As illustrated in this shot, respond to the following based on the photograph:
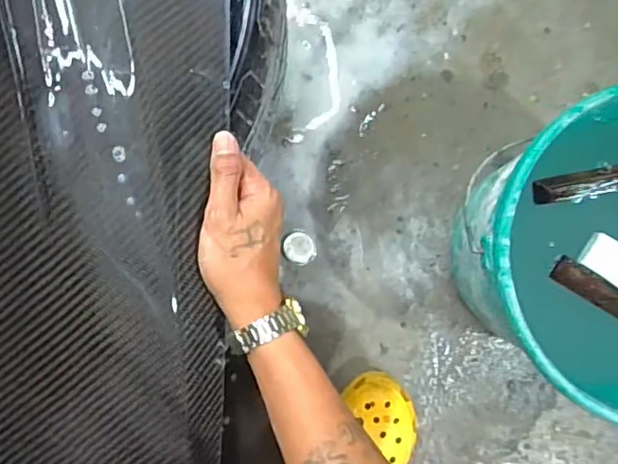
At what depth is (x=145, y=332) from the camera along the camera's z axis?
395mm

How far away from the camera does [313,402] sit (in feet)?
1.190

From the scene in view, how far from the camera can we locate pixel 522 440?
0.675 m

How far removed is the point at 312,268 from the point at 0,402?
0.369 m

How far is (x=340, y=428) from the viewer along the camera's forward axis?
1.171 feet

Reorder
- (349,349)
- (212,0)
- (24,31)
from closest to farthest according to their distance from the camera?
(24,31), (212,0), (349,349)

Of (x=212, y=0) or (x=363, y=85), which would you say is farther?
(x=363, y=85)

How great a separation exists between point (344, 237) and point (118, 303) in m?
0.340

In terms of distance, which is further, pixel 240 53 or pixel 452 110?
pixel 452 110

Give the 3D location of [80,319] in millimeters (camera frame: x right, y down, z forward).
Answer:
(-160, 62, 393)

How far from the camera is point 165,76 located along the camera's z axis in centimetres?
40.2

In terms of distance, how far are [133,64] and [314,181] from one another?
1.062 feet

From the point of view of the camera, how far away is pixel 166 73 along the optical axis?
0.403 metres

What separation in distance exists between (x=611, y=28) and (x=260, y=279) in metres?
0.585

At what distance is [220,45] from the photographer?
16.58 inches

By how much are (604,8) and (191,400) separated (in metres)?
0.673

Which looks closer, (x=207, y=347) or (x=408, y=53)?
(x=207, y=347)

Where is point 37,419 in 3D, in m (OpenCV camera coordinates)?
(-0.190, 0.131, 0.393)

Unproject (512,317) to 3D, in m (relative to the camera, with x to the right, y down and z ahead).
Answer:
(0.158, 0.066, 0.428)

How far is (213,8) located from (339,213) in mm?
317

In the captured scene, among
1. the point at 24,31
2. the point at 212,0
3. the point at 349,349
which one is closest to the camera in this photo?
the point at 24,31

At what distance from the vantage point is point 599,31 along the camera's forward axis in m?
0.689

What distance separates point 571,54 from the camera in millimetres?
683
